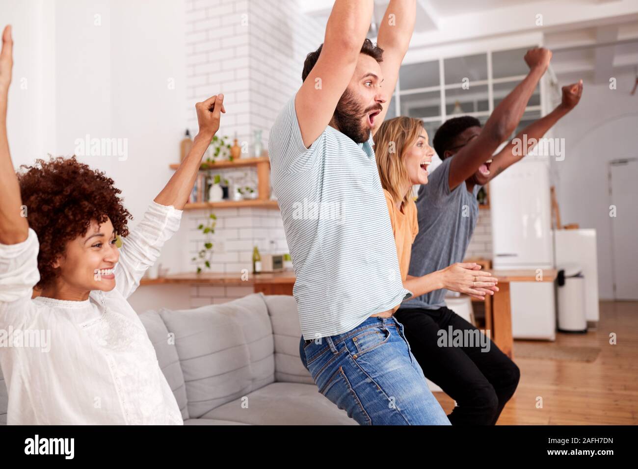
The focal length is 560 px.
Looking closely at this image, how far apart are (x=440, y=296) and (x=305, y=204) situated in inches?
36.3

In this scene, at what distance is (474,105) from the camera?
5.75 metres

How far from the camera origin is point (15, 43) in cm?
335

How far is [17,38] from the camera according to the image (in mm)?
3381

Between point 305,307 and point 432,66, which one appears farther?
point 432,66

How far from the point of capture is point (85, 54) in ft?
12.6

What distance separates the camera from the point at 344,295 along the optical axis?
1110 millimetres

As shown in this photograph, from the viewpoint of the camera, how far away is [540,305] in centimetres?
532

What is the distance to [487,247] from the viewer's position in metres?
6.06

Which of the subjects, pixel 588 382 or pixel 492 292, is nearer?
pixel 492 292

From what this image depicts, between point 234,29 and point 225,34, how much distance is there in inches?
3.7

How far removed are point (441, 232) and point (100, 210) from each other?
1186mm

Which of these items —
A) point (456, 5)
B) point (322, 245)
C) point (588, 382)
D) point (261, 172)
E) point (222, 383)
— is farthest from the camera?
point (456, 5)

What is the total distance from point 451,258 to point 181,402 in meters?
1.06

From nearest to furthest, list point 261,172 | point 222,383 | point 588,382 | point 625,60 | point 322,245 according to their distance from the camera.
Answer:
point 322,245
point 222,383
point 588,382
point 261,172
point 625,60

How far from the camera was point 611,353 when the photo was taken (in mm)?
4645

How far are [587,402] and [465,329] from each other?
1912 mm

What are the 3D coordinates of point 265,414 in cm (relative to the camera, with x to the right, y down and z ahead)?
(-19, 64, 199)

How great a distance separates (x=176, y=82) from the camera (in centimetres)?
491

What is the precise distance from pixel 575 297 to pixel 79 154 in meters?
4.73

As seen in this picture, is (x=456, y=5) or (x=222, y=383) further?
(x=456, y=5)

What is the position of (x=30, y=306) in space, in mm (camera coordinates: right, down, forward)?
(-499, 125, 965)

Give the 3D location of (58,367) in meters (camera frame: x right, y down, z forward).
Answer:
(-0.46, 0.23, 0.99)
